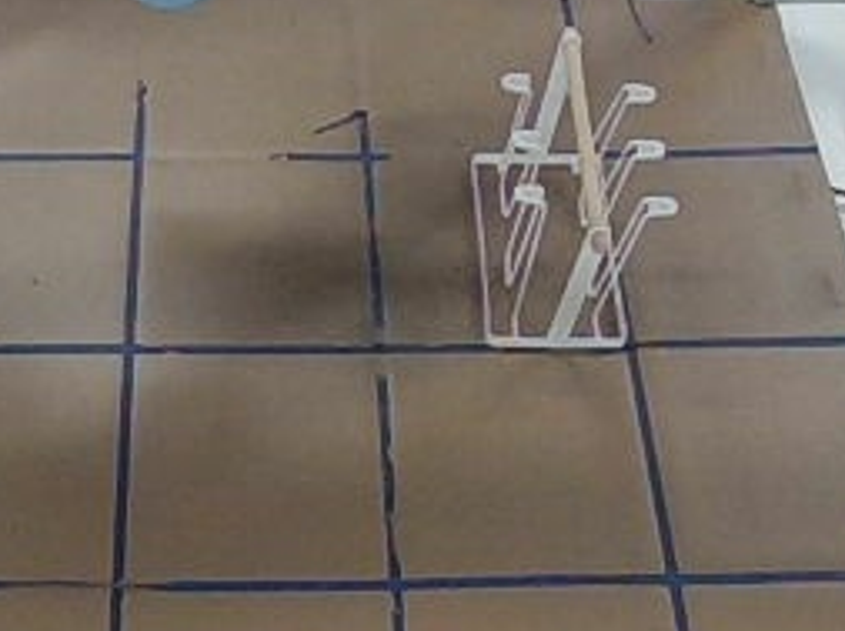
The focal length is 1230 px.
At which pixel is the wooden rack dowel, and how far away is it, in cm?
(592, 195), 104.7 cm
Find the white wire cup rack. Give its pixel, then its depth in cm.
(556, 238), 123.2 cm
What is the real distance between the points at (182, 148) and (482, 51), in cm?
35.6
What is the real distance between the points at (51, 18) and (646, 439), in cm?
79.7
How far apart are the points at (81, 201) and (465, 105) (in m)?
0.427
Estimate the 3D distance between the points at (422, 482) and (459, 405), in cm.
9.0
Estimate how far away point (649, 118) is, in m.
1.315
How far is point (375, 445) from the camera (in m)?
1.123
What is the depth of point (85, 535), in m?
1.085
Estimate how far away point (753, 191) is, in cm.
126.3
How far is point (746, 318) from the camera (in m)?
1.188
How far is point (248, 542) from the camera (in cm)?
108.4
